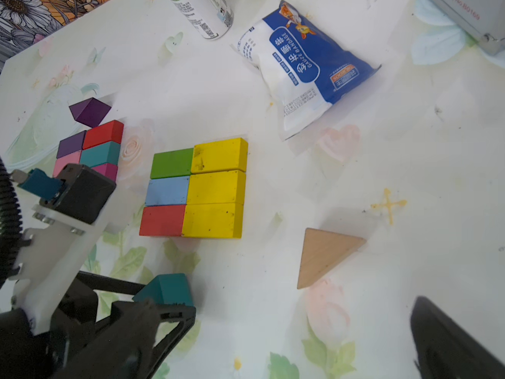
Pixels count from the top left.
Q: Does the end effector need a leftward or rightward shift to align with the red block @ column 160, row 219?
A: left
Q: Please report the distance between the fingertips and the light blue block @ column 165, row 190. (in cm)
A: 23
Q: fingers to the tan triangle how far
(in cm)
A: 9
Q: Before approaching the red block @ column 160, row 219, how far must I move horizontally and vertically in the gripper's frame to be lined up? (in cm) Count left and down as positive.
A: 13, 9
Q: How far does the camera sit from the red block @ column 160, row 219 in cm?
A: 27
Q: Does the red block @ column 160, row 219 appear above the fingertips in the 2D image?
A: yes
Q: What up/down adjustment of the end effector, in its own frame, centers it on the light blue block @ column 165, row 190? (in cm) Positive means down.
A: 7
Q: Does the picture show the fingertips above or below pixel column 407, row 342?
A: above
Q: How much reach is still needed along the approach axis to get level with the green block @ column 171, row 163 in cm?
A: 20
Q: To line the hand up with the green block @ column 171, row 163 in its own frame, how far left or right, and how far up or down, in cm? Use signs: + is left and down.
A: 13, 4
